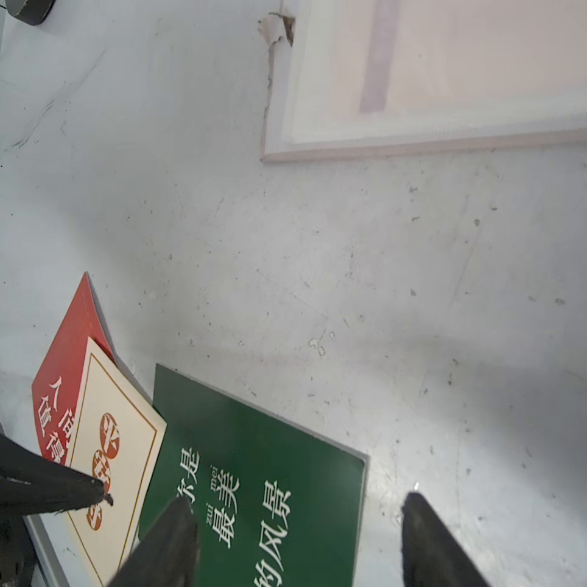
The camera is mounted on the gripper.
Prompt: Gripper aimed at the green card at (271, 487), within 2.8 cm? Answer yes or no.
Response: No.

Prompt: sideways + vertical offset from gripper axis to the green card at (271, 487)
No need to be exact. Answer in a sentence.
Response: To center the green card at (271, 487) on the tool axis, the gripper moves 1 cm to the left and 7 cm down.

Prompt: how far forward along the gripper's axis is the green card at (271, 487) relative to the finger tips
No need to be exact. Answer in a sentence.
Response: The forward offset of the green card at (271, 487) from the gripper's fingertips along the gripper's pointing direction is 6 cm.

